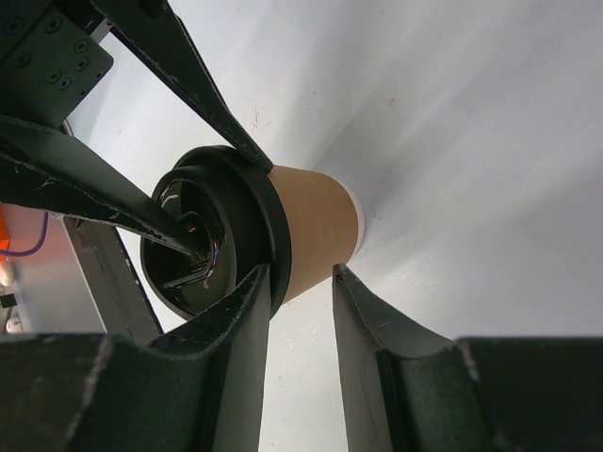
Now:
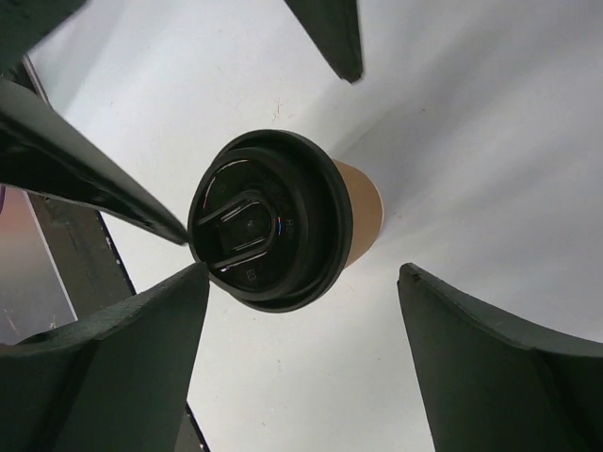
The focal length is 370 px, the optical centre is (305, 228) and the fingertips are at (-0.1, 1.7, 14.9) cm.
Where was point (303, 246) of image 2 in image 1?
[234, 267]
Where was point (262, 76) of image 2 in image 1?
[239, 86]
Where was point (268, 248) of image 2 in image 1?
[211, 268]
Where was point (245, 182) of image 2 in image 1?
[184, 200]
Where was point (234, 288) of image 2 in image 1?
[179, 310]
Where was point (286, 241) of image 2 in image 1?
[223, 262]
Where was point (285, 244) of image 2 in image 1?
[222, 264]
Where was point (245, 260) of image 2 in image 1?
[192, 281]
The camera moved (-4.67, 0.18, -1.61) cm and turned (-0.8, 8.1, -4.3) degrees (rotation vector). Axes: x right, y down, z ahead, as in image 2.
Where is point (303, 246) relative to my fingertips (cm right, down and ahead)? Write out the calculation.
Same point in image 1: (234, 267)
Lens distortion: small
Without the rotation = (234, 267) rotated by (0.8, -8.1, 4.3) degrees = (175, 256)
Parallax in x = 175 - 303 = -128 px
Pixels from centre = 175 - 305 = -130 px
Depth = (focal length * move right - pixels from centre * move ahead) / parallax = (370 * (-4.67) - (-130) * (-1.61)) / (-128) = (-1727.9 - 209.3) / (-128) = -1937.2 / (-128) = 15.1 cm
Right of the camera = (x - centre x) * depth / focal length = (303 - 305) * 15.1 / 370 = -0.1 cm
Down from the camera = (y - centre y) * depth / focal length = (246 - 228) * 15.1 / 370 = 0.7 cm
Offset = (right, down, depth) - fingertips = (-0.1, 0.7, 15.1) - (-0.1, 1.7, 14.9) = (0.0, -1.0, 0.2) cm
Would closing now pinch that exact spot? maybe
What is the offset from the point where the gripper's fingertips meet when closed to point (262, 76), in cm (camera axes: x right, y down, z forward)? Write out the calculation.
Same point in image 1: (239, 86)
Lens distortion: small
Without the rotation = (239, 86) rotated by (0.8, -8.1, 4.3) degrees = (194, 68)
Parallax in x = 194 - 262 = -68 px
Pixels from centre = 194 - 305 = -111 px
Depth = (focal length * move right - pixels from centre * move ahead) / parallax = (370 * (-4.67) - (-111) * (-1.61)) / (-68) = (-1727.9 - 178.71) / (-68) = -1906.61 / (-68) = 28.0 cm
Right of the camera = (x - centre x) * depth / focal length = (262 - 305) * 28.0 / 370 = -3.3 cm
Down from the camera = (y - centre y) * depth / focal length = (76 - 228) * 28.0 / 370 = -11.5 cm
Offset = (right, down, depth) - fingertips = (-3.3, -11.5, 28.0) - (-0.1, 1.7, 14.9) = (-3.2, -13.2, 13.1) cm
Would closing now pinch that exact spot? no
